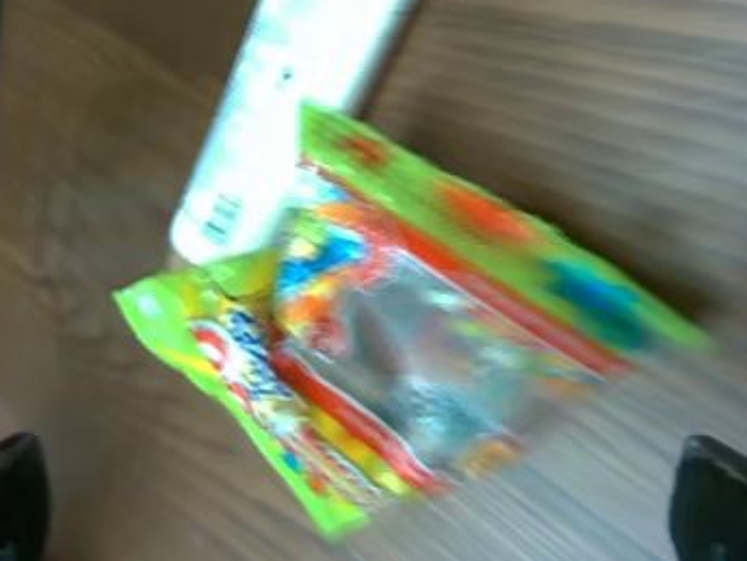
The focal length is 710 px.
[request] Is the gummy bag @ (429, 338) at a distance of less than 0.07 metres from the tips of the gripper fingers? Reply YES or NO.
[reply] NO
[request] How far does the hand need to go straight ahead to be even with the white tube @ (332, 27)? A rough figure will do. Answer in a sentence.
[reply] The axial distance from the jaws to the white tube @ (332, 27) is 8 inches.
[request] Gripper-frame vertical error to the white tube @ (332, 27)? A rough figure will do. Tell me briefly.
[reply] The gripper should go 1 inch up.
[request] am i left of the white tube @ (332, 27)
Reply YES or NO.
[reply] NO
